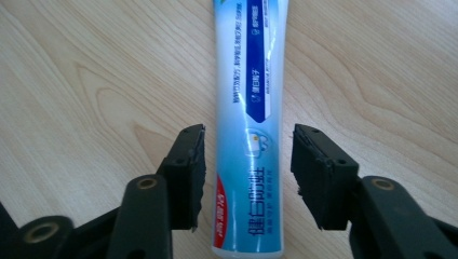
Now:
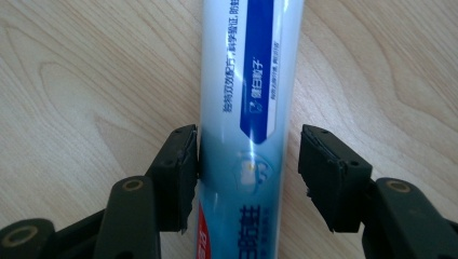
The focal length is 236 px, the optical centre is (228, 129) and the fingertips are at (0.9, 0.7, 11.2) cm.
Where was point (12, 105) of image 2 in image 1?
[72, 119]
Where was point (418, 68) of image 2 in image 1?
[376, 78]
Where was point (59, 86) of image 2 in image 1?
[110, 104]
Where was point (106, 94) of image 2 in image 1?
[144, 108]
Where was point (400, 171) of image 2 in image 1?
[378, 156]
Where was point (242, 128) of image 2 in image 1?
[247, 112]
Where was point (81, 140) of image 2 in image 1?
[122, 144]
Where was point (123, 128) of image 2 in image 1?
[156, 133]
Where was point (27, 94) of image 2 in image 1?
[85, 111]
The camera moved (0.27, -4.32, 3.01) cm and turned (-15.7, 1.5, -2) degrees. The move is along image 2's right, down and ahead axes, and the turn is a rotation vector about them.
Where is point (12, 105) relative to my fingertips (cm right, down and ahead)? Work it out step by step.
Same point in image 1: (72, 119)
Lens distortion: small
With the camera's turn undone = (72, 119) rotated by (15.7, -1.5, 2) degrees = (56, 45)
Disparity in y = 45 - 105 = -60 px
Pixels from centre = 45 - 129 = -84 px
Depth = (focal length · move down - pixels from centre · move ahead) / disparity = (236 · (-4.32) - (-84) · 3.01) / (-60) = (-1019.52 - (-252.84)) / (-60) = -766.68 / (-60) = 12.8 cm
Right of the camera ≈ -11.9 cm
Down from the camera ≈ -1.3 cm
From the fingertips = (right, down, depth) - fingertips = (-11.9, -1.3, 12.8) - (0.9, 0.7, 11.2) = (-12.8, -2.0, 1.6) cm
Would closing now pinch that exact spot? no
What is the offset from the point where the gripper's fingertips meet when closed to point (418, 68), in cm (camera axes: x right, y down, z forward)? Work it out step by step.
Same point in image 1: (376, 78)
Lens distortion: small
With the camera's turn undone = (376, 78) rotated by (15.7, -1.5, 2) degrees = (385, 12)
Disparity in y = 12 - 68 = -56 px
Pixels from centre = 12 - 129 = -117 px
Depth = (focal length · move down - pixels from centre · move ahead) / disparity = (236 · (-4.32) - (-117) · 3.01) / (-56) = (-1019.52 - (-352.17)) / (-56) = -667.35 / (-56) = 11.9 cm
Right of the camera = (x - centre x) · depth / focal length = (418 - 228) · 11.9 / 236 = 9.6 cm
Down from the camera = (y - centre y) · depth / focal length = (68 - 129) · 11.9 / 236 = -3.1 cm
From the fingertips = (right, down, depth) - fingertips = (9.6, -3.1, 11.9) - (0.9, 0.7, 11.2) = (8.7, -3.8, 0.7) cm
Would closing now pinch that exact spot? no
